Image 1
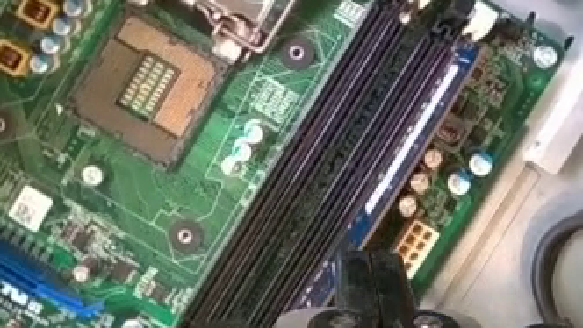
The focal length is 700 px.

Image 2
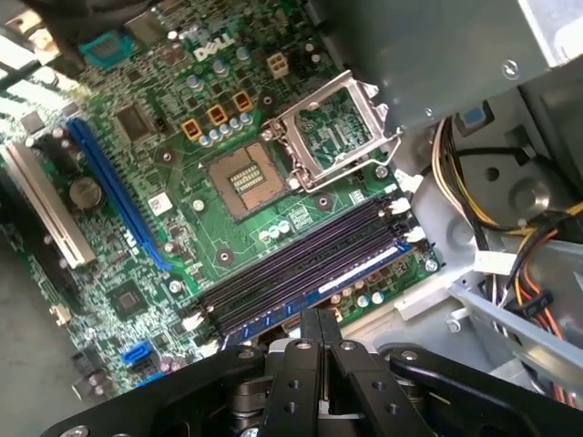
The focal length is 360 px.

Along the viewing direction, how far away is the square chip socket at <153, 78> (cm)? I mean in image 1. Its depth is about 23.8cm.
